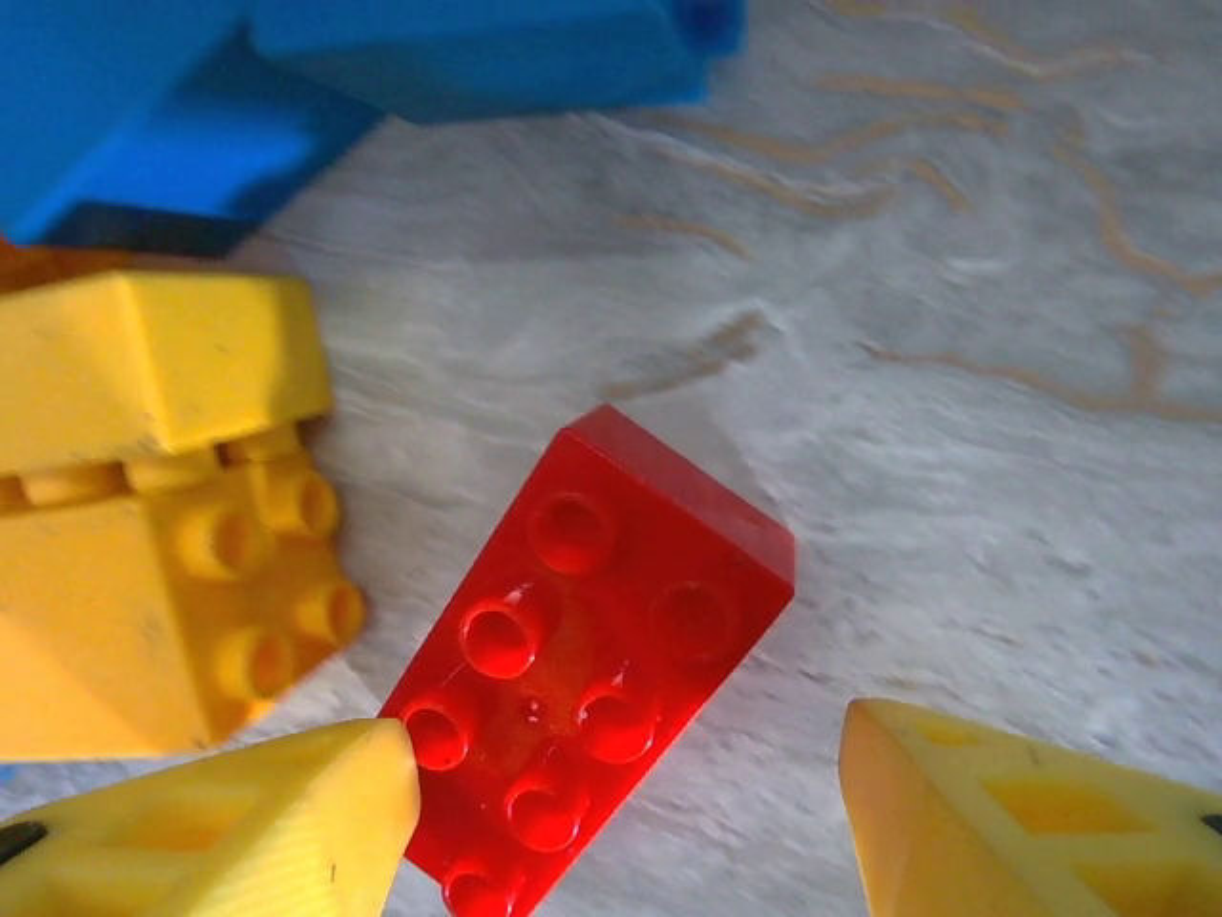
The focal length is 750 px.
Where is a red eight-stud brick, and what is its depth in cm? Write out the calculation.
Position in the image: (592, 660)
Endpoints: (456, 590), (661, 756)
Size in pixels = √((661 - 456)² + (756 - 590)²) = 264 px
Physical size ≈ 3.2 cm
Depth = focal length × physical size / size in pixels = 750 × 3.2 / 264 = 9.1 cm
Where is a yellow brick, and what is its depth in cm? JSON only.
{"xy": [228, 614], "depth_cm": 9.3}
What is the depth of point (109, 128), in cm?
7.4
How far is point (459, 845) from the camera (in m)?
0.099
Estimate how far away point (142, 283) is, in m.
0.081
